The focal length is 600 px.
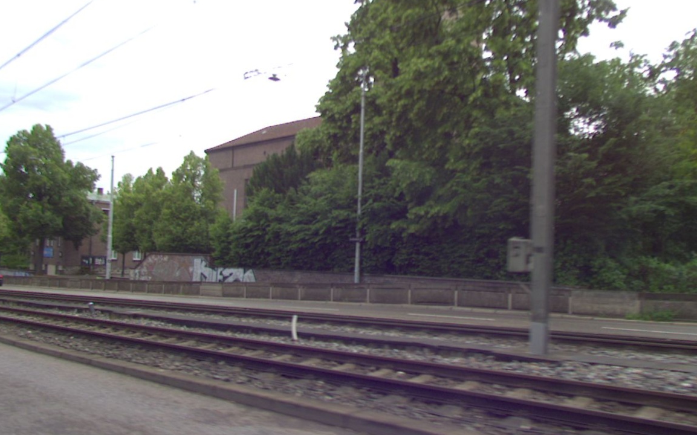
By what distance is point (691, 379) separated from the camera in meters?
7.13

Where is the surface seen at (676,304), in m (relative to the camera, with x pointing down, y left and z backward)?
(2.56, -9.88, -18.04)

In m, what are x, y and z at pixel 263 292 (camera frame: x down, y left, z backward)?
(3.64, 4.29, -30.07)

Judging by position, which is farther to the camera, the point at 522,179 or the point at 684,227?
the point at 684,227

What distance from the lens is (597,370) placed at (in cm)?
787

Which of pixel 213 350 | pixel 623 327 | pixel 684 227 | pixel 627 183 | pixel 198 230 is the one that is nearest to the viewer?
pixel 213 350

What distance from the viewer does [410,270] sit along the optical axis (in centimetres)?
2685

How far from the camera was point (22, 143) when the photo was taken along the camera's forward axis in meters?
64.3

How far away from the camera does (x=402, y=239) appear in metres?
26.0

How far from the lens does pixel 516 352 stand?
31.9 ft

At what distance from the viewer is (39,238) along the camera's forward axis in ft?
200

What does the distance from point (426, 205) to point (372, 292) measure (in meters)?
4.17

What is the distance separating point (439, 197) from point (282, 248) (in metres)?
10.8

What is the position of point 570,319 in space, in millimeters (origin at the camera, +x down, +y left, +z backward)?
(3276, -7332, -19721)

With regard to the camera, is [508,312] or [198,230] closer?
[508,312]

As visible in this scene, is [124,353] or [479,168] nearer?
[124,353]

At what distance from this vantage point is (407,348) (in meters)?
9.66

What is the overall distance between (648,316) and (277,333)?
39.7ft

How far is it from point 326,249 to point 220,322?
47.1 feet

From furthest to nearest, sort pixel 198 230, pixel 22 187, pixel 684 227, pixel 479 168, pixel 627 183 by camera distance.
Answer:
pixel 22 187 > pixel 198 230 > pixel 684 227 > pixel 479 168 > pixel 627 183

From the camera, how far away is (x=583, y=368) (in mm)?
7857

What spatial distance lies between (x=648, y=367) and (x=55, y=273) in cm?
7282

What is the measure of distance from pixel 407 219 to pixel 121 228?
42.6 m
